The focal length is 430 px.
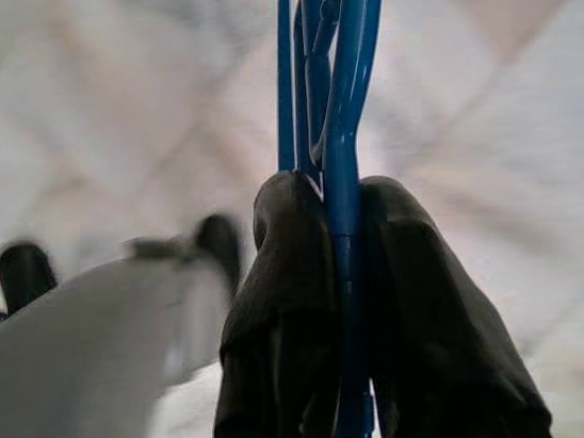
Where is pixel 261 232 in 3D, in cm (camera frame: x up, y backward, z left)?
(-0.3, -8.2, 0.6)

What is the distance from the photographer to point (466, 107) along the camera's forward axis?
60.8cm

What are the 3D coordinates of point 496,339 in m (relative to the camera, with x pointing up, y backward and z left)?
(-0.017, -0.062, -0.029)

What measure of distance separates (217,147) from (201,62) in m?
0.122

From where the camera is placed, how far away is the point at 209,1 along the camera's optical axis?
0.585 meters

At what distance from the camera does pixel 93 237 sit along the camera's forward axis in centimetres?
63.6

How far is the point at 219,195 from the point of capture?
633 mm

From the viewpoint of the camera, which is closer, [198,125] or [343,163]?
[343,163]

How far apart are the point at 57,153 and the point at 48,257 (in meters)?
0.156

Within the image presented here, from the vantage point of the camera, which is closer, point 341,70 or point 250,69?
point 341,70

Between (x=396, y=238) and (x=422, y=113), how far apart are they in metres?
0.582

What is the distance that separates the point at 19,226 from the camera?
0.628 meters

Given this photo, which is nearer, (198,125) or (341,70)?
(341,70)

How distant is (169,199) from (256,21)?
28.1 centimetres

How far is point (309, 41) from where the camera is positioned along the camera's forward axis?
0.125 metres

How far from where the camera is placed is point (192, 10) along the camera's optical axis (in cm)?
59.0

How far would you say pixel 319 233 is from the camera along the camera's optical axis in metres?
0.072
